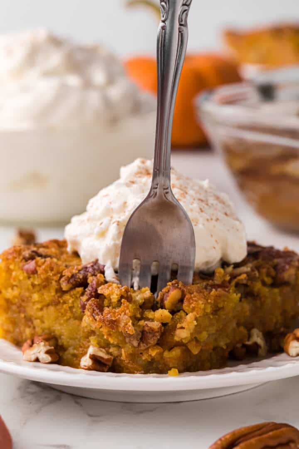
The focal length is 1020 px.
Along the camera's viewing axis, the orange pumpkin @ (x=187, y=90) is 29.0 inches out.
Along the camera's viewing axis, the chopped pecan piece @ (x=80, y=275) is 13.6 inches out.
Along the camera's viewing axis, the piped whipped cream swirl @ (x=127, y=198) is 14.1 inches out.
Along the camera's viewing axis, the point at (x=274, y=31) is 41.8 inches out.
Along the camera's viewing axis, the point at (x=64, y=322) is 13.6 inches out.
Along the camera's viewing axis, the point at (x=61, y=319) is 13.6 inches out.
